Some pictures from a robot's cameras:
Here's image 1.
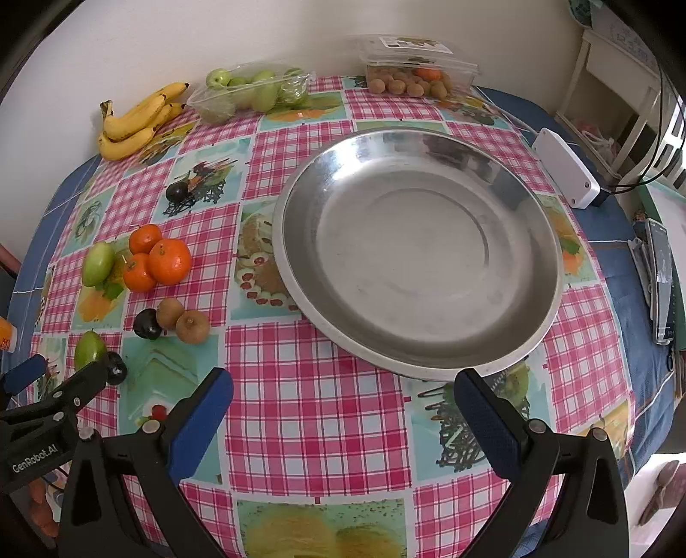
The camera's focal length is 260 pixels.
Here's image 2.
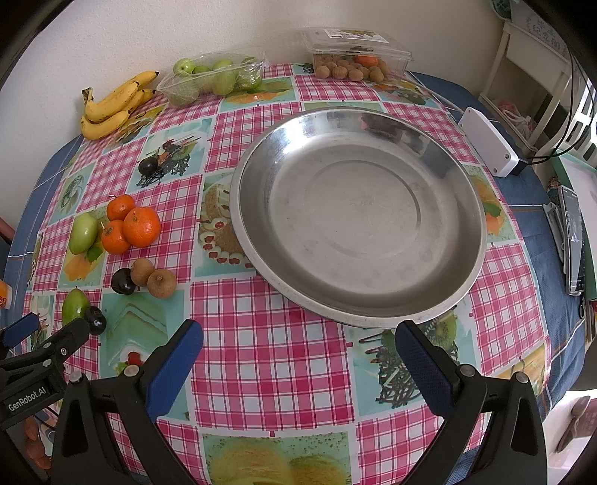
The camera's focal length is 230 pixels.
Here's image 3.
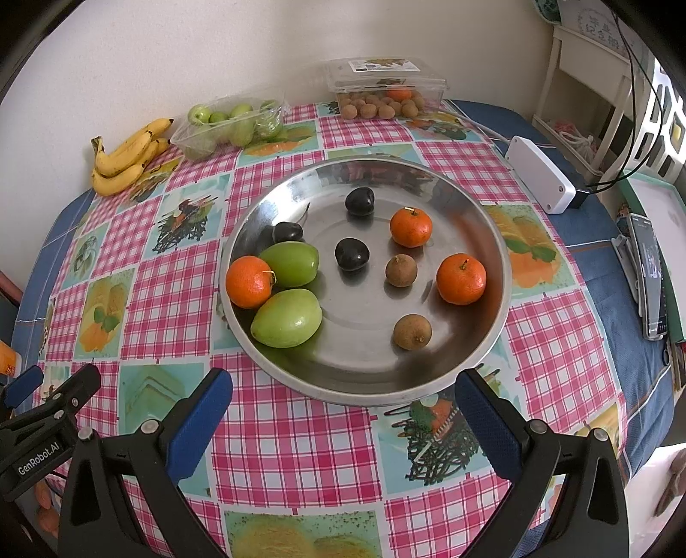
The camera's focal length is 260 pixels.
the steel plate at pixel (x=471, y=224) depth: 21cm
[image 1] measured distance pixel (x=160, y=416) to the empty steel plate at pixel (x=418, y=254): 24cm
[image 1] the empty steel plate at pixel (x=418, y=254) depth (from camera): 20cm
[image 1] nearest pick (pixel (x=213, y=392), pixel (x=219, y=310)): pixel (x=213, y=392)
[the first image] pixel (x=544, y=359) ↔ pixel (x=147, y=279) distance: 33cm
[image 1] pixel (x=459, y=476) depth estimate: 13cm
